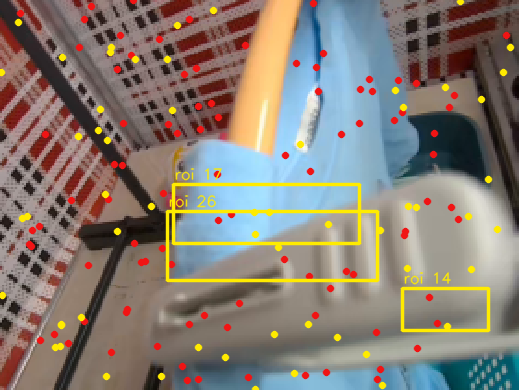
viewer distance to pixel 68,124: 78.4cm
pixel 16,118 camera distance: 66.8cm
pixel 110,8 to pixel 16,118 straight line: 27.5cm
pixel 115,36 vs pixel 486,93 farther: pixel 115,36
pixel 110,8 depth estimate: 74.4cm
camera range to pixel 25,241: 66.2cm
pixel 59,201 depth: 74.5cm
